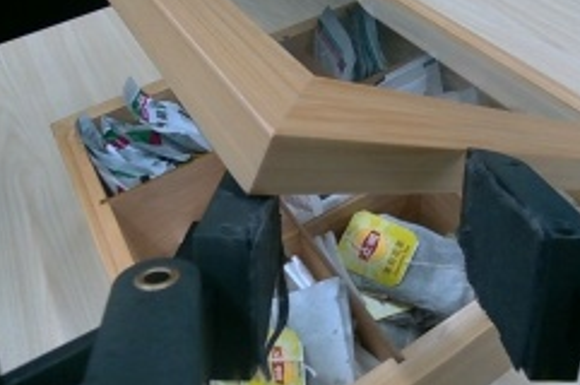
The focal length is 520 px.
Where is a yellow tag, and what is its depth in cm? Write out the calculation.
Location: (379, 244)
Opposite edges: (343, 233), (409, 263)
Apparent span = sqrt((409 - 343)**2 + (263 - 233)**2) = 72 px
True span ~ 3.2 cm
Depth = focal length * true span / apparent span = 520 * 3.2 / 72 = 23.1 cm
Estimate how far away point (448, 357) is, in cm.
18.7
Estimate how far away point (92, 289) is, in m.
0.303
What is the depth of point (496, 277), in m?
0.079
